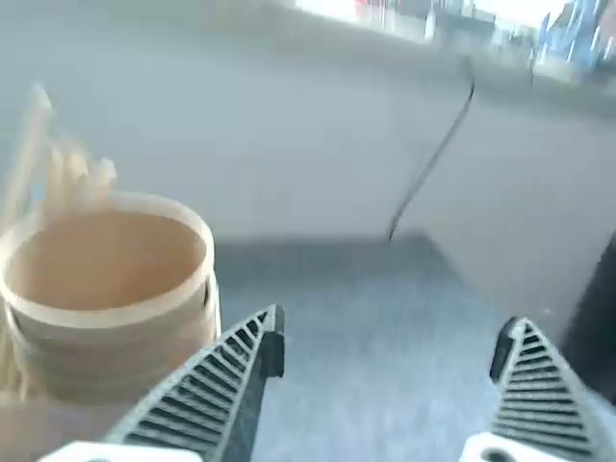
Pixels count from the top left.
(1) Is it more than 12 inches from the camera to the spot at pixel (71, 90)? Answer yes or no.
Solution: Yes.
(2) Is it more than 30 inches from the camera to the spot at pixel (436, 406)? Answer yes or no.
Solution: No.
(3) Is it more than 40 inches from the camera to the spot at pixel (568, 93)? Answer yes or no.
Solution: No.
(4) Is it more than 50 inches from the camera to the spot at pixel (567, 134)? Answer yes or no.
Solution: No.
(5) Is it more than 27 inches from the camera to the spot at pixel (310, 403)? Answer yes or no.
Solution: No.
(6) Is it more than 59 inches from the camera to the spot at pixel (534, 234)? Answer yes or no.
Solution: No.
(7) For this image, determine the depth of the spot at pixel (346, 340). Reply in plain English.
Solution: Somewhere near 17.2 inches.
